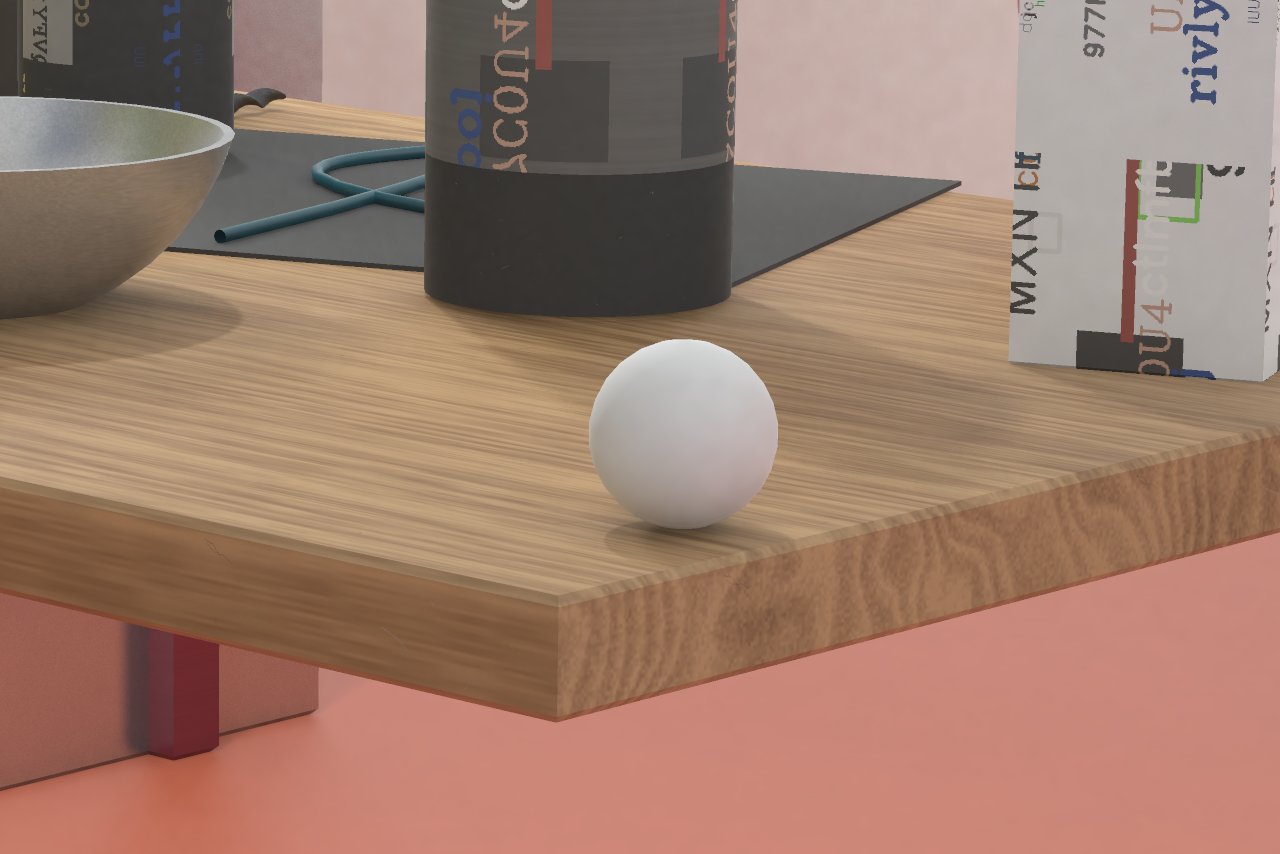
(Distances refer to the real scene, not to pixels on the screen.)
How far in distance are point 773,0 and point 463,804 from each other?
1754 millimetres

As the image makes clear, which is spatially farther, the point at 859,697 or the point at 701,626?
the point at 859,697

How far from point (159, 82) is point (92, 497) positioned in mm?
506

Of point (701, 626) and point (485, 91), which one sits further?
point (485, 91)

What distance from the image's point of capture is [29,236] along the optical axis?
147.4 cm

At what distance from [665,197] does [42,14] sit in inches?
12.96

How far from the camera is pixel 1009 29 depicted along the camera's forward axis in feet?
16.875

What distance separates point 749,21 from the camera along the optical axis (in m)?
5.181

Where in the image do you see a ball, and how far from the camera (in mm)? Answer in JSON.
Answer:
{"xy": [683, 434], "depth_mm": 1233}

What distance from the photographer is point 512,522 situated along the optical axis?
1.260 meters

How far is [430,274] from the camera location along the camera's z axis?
1548mm

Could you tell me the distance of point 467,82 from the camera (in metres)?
1.521

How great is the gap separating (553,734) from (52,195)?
2296 mm

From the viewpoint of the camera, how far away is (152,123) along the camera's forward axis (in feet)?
5.194

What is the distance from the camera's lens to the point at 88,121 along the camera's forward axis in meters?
1.595

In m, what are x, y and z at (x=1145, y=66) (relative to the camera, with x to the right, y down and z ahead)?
(0.133, -0.095, 1.442)

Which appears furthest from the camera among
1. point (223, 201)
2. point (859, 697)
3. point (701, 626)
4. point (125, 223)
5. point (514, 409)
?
point (859, 697)

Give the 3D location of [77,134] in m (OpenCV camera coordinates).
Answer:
(-0.164, -0.085, 1.596)
